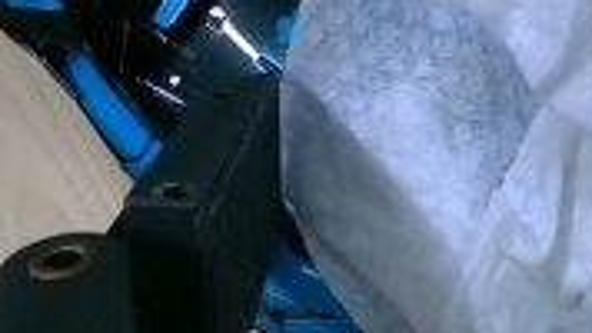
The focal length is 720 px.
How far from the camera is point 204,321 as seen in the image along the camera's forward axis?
0.232ft

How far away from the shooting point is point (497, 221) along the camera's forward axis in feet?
0.268

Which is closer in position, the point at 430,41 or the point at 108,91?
the point at 430,41

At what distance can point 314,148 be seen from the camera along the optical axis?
0.099 m

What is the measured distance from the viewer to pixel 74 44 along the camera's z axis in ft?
0.480

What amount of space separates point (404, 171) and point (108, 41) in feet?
0.252

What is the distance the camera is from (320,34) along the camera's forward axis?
0.318 ft

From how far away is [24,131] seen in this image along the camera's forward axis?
0.621 ft

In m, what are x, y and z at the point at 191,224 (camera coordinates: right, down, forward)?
(-0.009, 0.005, 0.068)

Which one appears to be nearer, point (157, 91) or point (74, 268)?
point (74, 268)

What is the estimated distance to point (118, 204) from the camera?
0.537 ft

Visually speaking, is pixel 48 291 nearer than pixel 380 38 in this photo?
Yes

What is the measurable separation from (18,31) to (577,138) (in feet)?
0.397

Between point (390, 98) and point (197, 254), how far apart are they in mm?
37

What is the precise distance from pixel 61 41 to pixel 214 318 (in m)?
0.095

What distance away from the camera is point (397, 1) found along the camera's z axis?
0.302ft

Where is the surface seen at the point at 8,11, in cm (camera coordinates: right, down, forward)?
(-6.0, -3.3, 15.7)

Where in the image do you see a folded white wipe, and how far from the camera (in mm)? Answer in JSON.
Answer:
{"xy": [480, 58], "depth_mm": 89}
